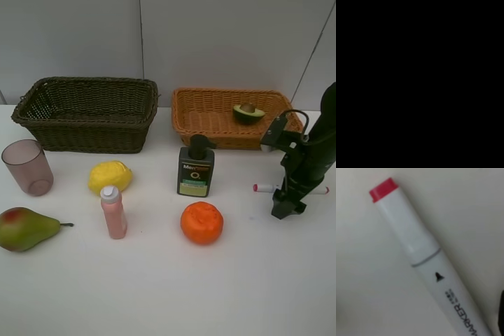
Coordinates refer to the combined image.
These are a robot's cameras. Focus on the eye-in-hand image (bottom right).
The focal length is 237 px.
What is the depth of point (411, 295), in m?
0.122
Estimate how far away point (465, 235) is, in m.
0.116
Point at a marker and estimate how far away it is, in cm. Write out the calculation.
Location: (420, 249)
Opposite edges: (417, 271), (445, 253)
Span in pixels = sqrt((445 - 417)^2 + (271 - 253)^2) = 33 px
Physical span: about 1.5 cm
Depth = focal length * physical span / span in pixels = 237 * 1.5 / 33 = 10.8 cm
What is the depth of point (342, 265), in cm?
11.4
